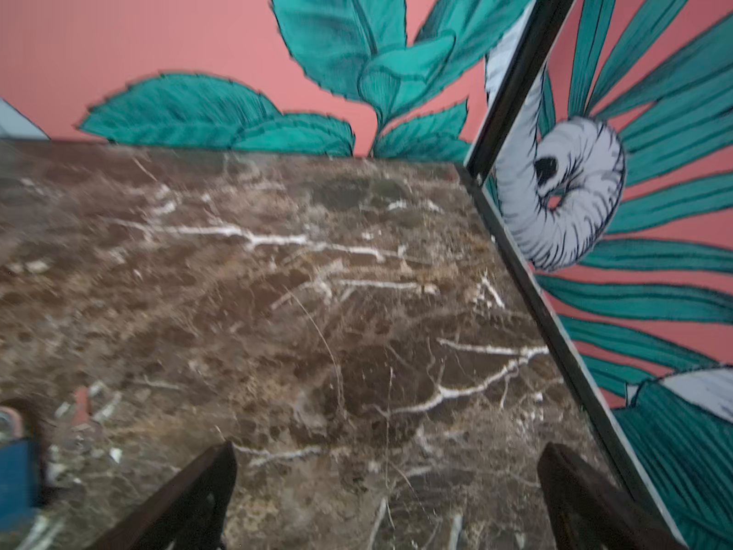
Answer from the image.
[INFO] the side wall at column 664, row 310 distance from lens: 26.2 cm
[INFO] depth to the spot at column 196, row 530: 7.9 cm
[INFO] the spot at column 614, row 21 compared to the spot at column 337, row 428, nearer: the spot at column 337, row 428
[INFO] deeper object, the spot at column 79, row 368 vs the spot at column 560, row 182: the spot at column 560, row 182
[INFO] est. distance the spot at column 194, row 199 to the side wall at column 664, row 310: 47.6 cm
[INFO] the spot at column 350, row 220 depth (from camera): 36.5 cm
[INFO] lens-to-spot at column 194, row 199 distance: 34.9 cm
